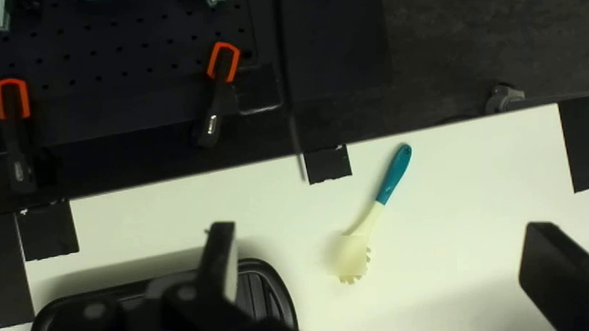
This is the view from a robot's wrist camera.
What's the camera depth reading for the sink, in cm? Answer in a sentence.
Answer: This image doesn't seem to have a sink in it.
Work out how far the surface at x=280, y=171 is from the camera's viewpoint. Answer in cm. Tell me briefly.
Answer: 57cm or so.
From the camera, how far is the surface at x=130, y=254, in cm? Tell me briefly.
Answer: Maybe 53cm.
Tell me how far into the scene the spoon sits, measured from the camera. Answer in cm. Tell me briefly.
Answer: About 59cm.
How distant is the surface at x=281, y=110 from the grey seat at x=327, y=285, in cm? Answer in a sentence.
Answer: I don't see any grey seat in this image.
